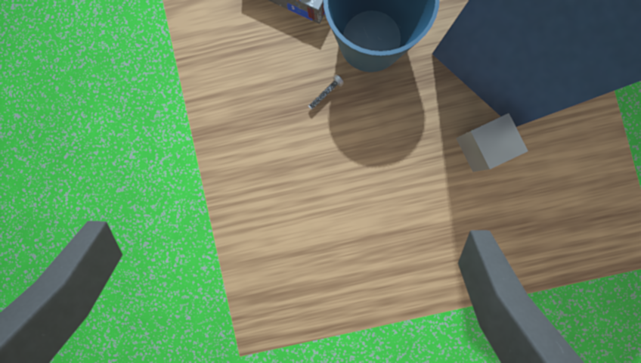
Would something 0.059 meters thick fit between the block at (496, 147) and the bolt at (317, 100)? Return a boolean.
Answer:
True
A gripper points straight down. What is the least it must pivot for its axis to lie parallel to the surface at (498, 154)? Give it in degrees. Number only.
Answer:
90
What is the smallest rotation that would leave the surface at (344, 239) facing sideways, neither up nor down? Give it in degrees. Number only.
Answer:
90
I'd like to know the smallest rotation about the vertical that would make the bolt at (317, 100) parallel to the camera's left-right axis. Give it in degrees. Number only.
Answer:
44
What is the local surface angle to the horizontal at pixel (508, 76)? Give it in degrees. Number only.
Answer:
90
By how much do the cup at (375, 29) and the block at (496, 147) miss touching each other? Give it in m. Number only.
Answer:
0.083
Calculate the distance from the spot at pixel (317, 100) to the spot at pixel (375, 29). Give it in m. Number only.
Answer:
0.087
